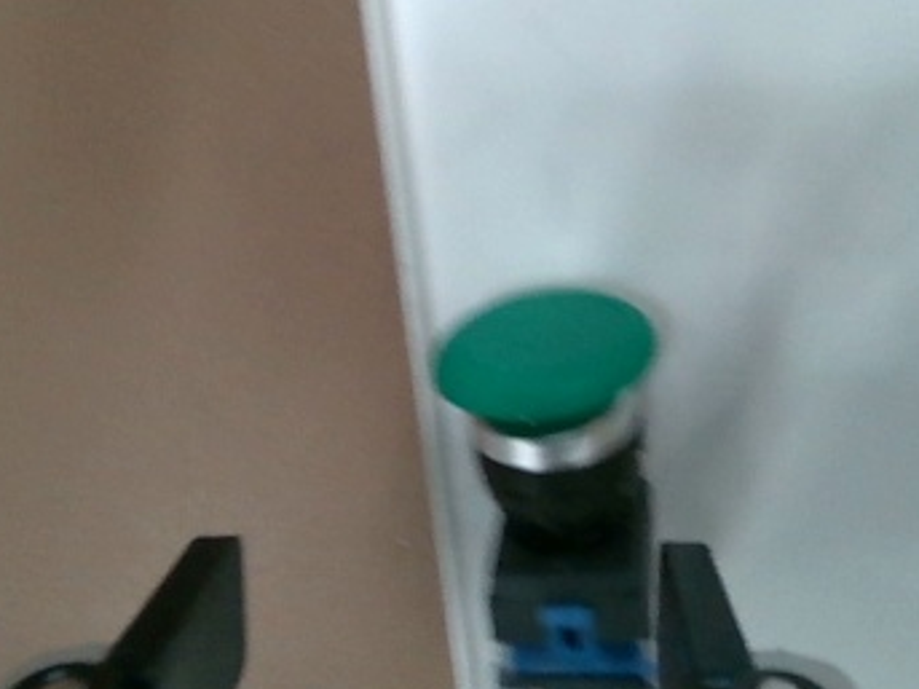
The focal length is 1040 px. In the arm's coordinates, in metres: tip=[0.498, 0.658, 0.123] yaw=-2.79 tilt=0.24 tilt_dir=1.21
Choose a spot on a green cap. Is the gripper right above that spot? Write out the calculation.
Green cap: at (547, 357)
Going straight down, the gripper lands at: (507, 444)
Gap right in the picture ≈ 0.007 m
Gap up in the picture ≈ 0.012 m
Picture right, in the arm's axes = (cos(yaw), sin(yaw)) = (cos(-2.79), sin(-2.79)) = (-0.939, -0.344)
Picture up, in the arm's axes = (-sin(yaw), cos(yaw)) = (0.344, -0.939)
Move = gap right · picture right + gap up · picture up = 0.007 · (-0.939, -0.344) + 0.012 · (0.344, -0.939) = (-0.002, -0.014) m
Target = tip + move = (0.498, 0.658) + (-0.002, -0.014) = (0.496, 0.644) m
Distance to move = √((-0.002)² + (-0.014)²) = 0.014 m
Lined up (within 0.02 m)? 0.014 < 0.02, so yes
